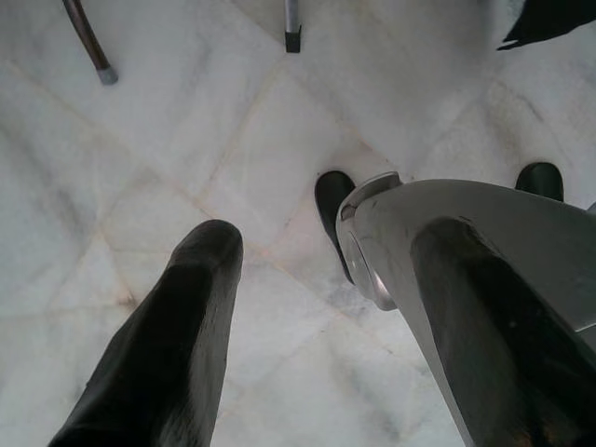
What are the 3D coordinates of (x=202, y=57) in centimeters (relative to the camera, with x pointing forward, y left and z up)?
(56.0, 14.2, 25.3)

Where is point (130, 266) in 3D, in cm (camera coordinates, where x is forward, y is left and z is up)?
(62.5, 28.0, -7.3)

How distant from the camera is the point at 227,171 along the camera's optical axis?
59.2 cm

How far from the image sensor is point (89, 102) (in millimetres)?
573

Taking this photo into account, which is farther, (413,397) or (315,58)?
(413,397)

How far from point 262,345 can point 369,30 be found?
53.7 cm

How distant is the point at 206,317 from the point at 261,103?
547 mm

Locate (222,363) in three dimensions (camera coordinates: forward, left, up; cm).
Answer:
(8.4, 1.7, -3.2)

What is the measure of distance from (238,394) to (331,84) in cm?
55.0

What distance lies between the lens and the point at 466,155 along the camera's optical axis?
584 mm

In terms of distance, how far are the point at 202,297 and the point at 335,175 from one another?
0.532 m

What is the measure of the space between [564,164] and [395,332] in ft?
1.269

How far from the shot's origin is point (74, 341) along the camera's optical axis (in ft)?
2.138

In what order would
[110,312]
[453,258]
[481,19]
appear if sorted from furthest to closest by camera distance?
[110,312] → [481,19] → [453,258]

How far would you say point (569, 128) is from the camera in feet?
1.890

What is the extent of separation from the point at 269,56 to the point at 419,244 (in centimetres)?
53.1

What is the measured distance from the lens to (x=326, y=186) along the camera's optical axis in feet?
1.914

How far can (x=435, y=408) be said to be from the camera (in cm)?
65.2

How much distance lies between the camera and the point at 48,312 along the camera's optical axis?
2.110 feet

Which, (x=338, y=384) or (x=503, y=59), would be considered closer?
(x=503, y=59)

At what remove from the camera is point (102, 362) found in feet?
0.199

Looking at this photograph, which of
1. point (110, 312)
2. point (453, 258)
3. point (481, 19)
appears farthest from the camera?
point (110, 312)

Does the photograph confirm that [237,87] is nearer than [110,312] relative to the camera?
Yes
